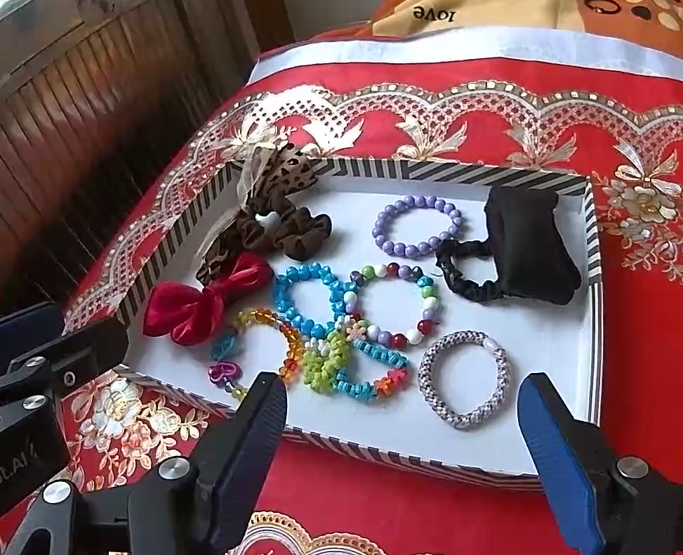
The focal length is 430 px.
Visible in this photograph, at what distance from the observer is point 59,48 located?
1.368 feet

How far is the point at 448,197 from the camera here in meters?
0.34

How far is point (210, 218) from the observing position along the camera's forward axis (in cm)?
38.9

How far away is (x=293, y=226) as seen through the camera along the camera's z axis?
13.38 inches

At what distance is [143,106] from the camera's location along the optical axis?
23.14 inches

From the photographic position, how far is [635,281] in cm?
25.4

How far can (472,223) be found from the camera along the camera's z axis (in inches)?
12.75

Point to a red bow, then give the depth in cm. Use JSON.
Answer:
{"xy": [203, 303], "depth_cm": 29.9}

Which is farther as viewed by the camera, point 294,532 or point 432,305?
point 432,305

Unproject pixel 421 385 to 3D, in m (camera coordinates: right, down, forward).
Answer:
(0.045, 0.062, 0.241)

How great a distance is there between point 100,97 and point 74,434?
0.45m

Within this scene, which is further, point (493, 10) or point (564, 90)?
point (493, 10)

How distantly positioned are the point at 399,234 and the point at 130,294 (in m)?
0.22

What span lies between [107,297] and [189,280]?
0.10 metres

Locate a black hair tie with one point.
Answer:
[522, 247]

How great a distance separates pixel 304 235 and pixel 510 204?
15.6cm

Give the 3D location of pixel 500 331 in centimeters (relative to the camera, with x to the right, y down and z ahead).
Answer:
(9.9, 3.5, 25.7)

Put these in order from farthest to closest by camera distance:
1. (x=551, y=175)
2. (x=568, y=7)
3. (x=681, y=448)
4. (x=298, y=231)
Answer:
(x=568, y=7) → (x=298, y=231) → (x=551, y=175) → (x=681, y=448)

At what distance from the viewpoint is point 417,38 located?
0.46 m
